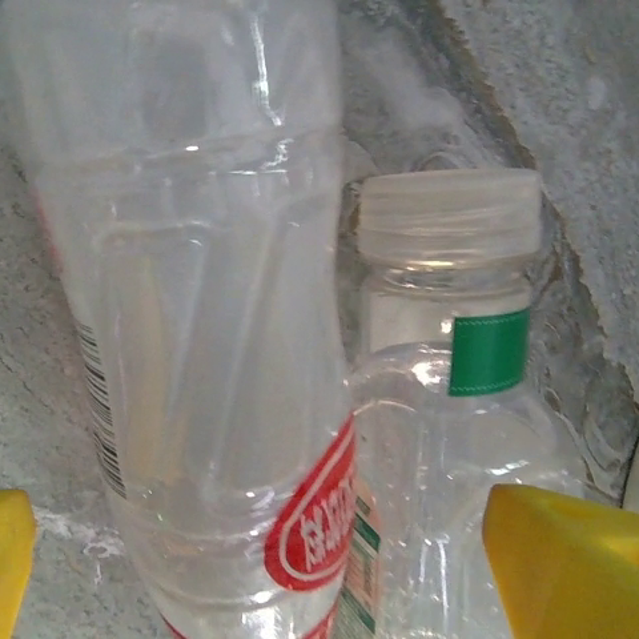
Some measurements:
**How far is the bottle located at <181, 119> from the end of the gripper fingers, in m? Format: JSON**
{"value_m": 0.07}

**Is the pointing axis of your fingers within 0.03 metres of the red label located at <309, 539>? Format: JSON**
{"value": true}

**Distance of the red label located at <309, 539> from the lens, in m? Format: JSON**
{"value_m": 0.10}

